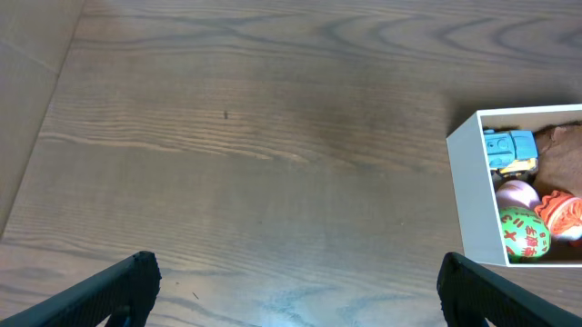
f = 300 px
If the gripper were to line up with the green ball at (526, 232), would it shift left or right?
right

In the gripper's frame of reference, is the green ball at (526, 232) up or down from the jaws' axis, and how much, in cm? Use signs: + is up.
-14.2

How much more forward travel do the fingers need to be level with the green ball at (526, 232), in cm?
19.0

